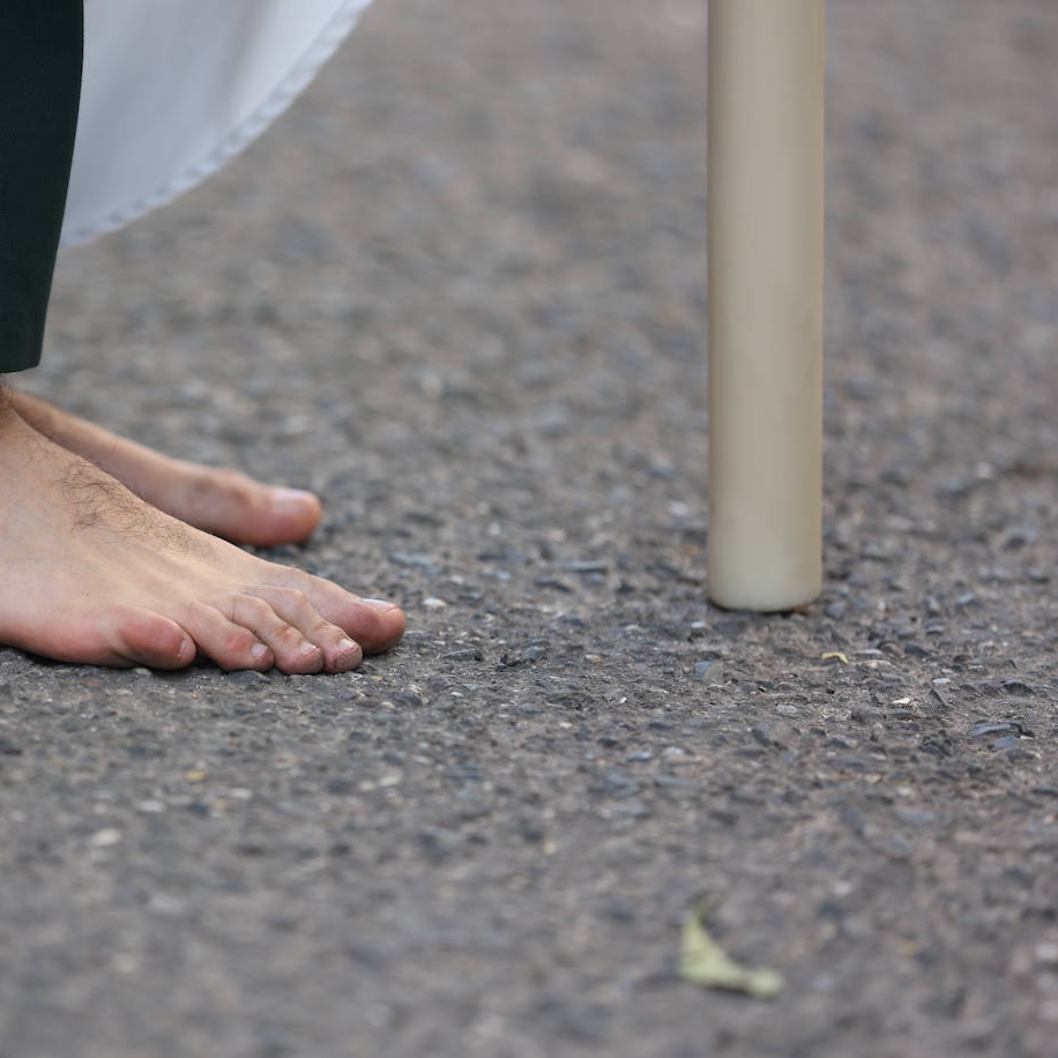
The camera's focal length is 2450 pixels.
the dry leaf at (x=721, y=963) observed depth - 77.3cm.
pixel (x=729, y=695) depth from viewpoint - 94.2cm.
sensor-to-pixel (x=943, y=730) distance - 92.1cm.
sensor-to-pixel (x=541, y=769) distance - 87.3cm.
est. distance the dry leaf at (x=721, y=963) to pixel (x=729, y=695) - 18.7cm.
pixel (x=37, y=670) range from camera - 92.9cm.
